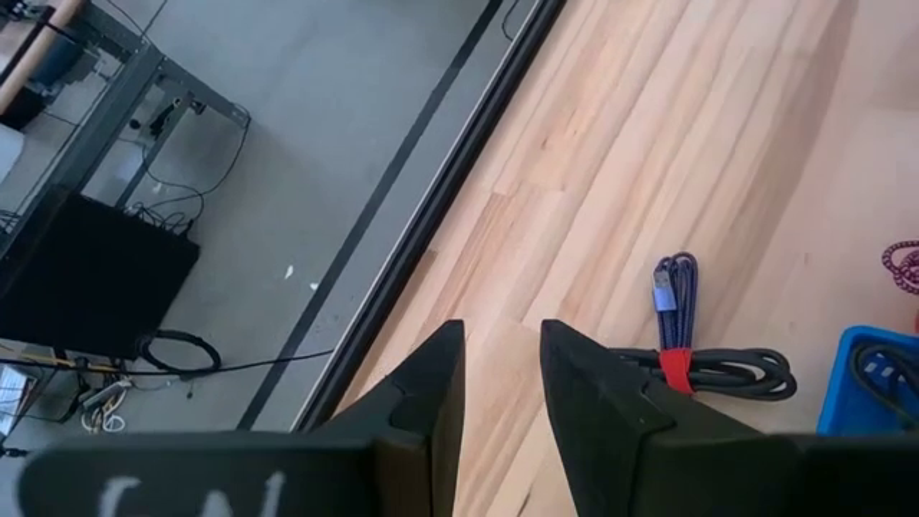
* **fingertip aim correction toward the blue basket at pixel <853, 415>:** Right by 19 centimetres, down by 10 centimetres
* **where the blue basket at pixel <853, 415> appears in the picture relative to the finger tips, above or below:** Below
